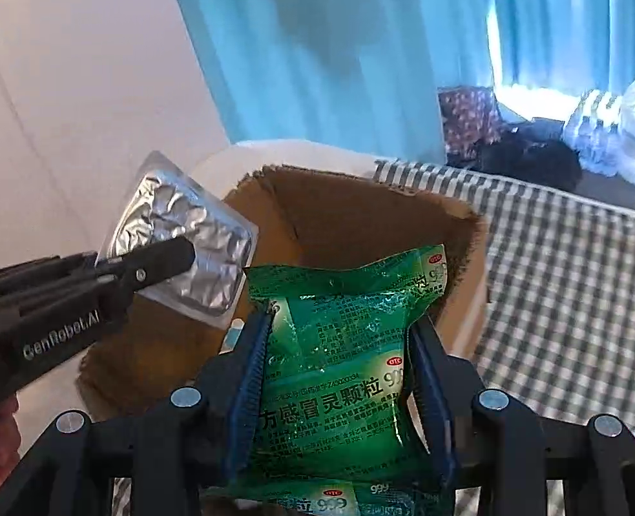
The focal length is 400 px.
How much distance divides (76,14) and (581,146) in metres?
1.647

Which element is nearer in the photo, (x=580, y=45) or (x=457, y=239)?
(x=457, y=239)

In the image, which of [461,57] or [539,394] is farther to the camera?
[461,57]

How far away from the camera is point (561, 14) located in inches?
55.29

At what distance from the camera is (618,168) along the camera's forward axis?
1.187 meters

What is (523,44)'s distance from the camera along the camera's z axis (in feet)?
5.443

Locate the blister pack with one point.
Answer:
(185, 232)

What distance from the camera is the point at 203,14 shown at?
690mm

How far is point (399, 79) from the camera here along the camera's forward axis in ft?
3.854

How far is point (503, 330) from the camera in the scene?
0.345 meters

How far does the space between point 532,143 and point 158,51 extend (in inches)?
54.81

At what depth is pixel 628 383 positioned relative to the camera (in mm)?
270

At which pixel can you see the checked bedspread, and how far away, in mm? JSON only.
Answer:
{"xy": [586, 252], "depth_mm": 349}

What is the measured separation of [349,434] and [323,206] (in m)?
0.280

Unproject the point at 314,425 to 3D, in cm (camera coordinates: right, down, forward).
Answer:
(-0.1, 4.4, 9.8)

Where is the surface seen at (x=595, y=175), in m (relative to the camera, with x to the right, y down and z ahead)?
(1.103, -0.305, 1.274)

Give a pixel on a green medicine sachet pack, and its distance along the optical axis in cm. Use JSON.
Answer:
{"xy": [347, 374], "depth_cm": 10.2}

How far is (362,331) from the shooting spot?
10.7 cm

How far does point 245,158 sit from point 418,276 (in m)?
0.683

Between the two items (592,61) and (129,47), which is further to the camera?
(592,61)
